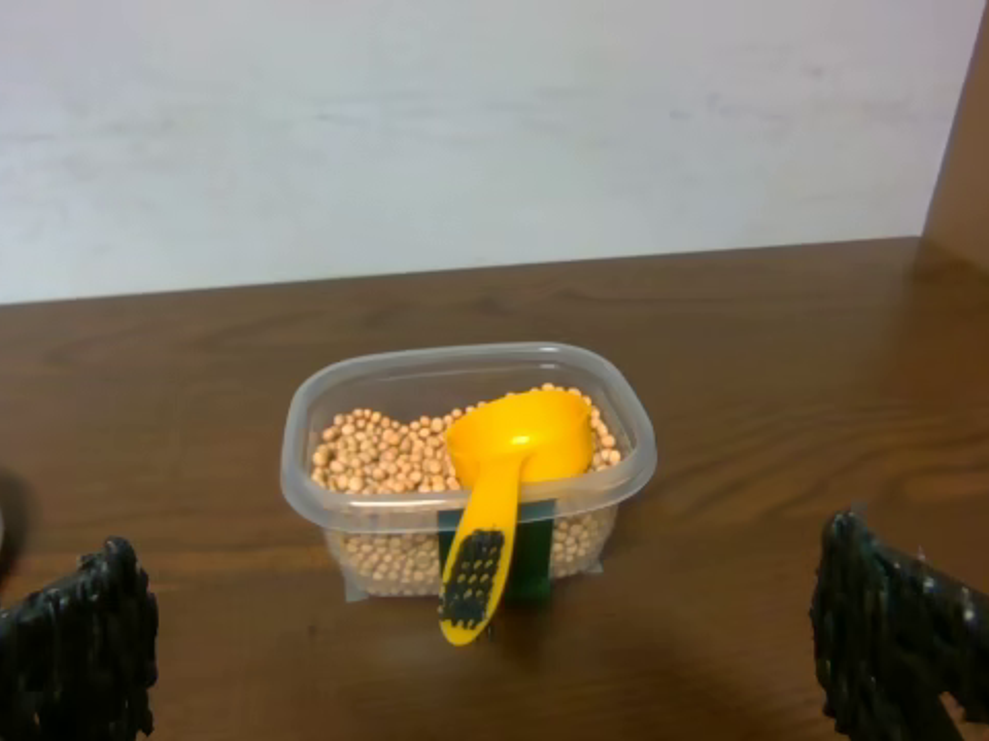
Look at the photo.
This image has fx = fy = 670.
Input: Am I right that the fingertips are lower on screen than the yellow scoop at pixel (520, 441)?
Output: yes
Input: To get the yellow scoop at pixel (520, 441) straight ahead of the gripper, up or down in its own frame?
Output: down
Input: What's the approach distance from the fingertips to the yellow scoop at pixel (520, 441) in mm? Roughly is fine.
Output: 167 millimetres
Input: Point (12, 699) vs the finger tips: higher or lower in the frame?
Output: lower
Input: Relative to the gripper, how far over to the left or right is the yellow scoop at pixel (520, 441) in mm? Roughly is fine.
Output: right 21 millimetres
